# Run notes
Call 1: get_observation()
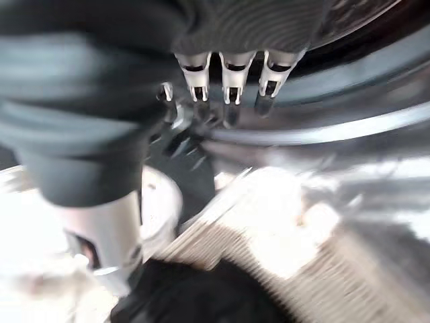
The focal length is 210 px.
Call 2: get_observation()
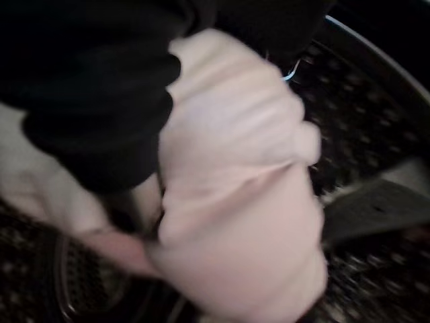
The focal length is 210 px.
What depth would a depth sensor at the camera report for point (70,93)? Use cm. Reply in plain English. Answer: About 4.7 cm.
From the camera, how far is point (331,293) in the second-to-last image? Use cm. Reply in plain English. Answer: Close to 22.2 cm.
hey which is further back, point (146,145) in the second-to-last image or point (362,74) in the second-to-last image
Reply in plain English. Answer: Point (362,74) in the second-to-last image.
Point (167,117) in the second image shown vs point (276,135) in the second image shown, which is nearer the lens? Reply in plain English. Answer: Point (167,117) in the second image shown, it seems.
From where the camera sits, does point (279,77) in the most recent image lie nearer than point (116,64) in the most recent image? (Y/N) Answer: N
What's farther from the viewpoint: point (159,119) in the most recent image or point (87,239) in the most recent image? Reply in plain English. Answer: Point (87,239) in the most recent image is more distant.
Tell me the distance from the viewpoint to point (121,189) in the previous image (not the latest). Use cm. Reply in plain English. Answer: Approximately 6.7 cm.
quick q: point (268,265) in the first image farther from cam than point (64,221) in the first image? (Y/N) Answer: Y
